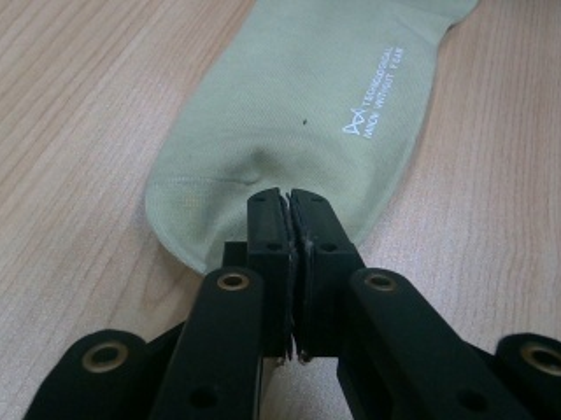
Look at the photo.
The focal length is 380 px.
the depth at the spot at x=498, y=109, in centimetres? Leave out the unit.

15.2

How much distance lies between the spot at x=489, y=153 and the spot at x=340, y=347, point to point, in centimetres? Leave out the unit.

10.2

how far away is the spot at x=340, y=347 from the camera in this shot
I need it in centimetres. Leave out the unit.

7.8

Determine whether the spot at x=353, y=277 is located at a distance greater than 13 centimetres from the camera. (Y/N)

N

